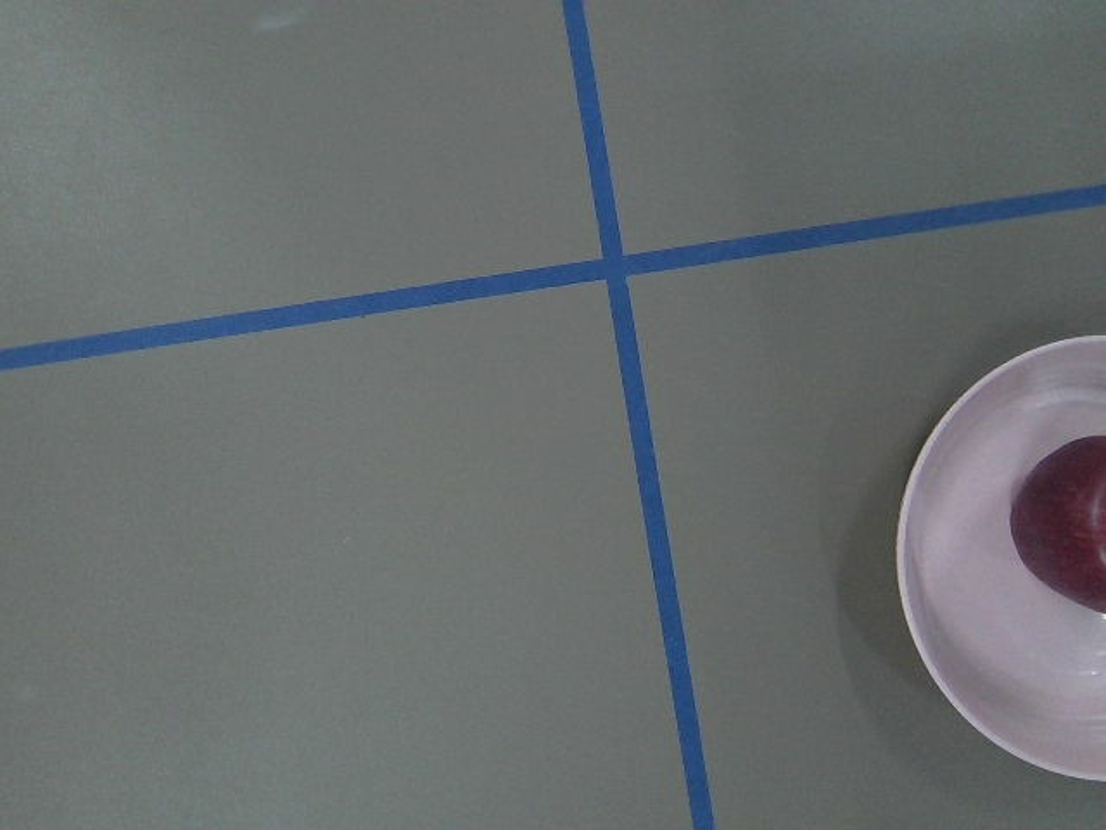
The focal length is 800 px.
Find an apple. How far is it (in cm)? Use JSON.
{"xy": [1058, 514], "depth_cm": 33.7}
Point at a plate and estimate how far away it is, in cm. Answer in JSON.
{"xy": [1011, 649], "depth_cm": 37.7}
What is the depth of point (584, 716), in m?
0.380
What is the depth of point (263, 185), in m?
0.385
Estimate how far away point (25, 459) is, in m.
0.378
